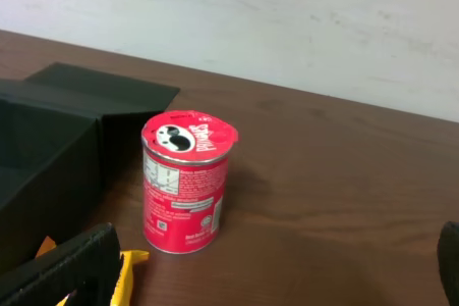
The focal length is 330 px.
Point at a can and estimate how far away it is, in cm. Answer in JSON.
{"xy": [185, 182], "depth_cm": 23.8}
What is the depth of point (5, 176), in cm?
30.2
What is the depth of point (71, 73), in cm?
49.1
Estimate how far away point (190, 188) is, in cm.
24.2
